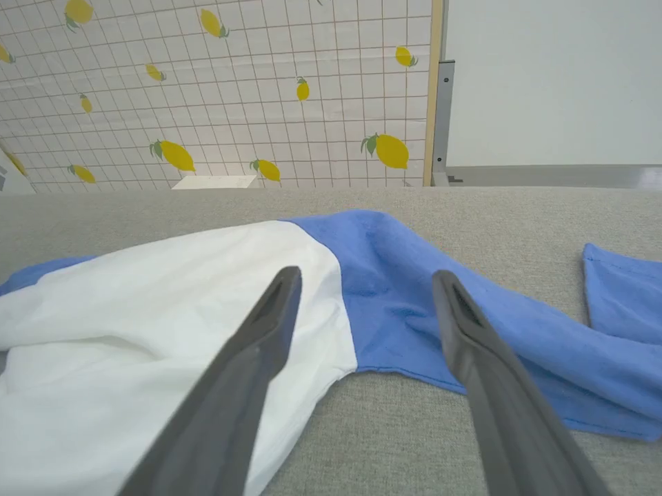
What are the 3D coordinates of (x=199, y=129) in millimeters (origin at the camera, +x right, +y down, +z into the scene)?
(-345, -312, 921)

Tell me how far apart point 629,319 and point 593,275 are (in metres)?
0.04

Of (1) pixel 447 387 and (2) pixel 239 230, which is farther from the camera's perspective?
(2) pixel 239 230

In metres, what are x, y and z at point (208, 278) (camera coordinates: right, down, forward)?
(-0.076, 0.019, 0.217)

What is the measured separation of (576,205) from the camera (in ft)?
1.05

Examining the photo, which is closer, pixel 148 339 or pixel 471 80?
pixel 148 339

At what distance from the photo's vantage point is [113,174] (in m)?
1.06

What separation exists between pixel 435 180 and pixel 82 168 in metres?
1.07

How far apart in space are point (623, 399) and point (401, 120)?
2.484 ft

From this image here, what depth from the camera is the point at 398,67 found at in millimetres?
736

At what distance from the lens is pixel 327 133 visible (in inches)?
33.82

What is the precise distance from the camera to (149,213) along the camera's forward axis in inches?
15.00

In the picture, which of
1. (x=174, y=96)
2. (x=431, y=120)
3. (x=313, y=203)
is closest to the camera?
(x=313, y=203)

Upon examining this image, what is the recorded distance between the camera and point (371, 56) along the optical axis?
733 mm

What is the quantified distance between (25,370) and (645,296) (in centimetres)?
36.5

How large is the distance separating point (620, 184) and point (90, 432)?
1.30 metres

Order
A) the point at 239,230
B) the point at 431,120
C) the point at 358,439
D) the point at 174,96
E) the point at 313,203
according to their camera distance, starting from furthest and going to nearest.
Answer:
the point at 174,96 > the point at 431,120 > the point at 313,203 > the point at 239,230 > the point at 358,439

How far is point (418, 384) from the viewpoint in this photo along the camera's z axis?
18.2 cm

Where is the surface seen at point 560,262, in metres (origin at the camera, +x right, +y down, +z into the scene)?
(0.175, 0.011, 0.247)

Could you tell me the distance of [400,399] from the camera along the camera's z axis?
6.98 inches

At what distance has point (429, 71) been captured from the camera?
72.7cm

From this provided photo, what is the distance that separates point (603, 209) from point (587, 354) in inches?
9.16

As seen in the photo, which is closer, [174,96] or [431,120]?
[431,120]
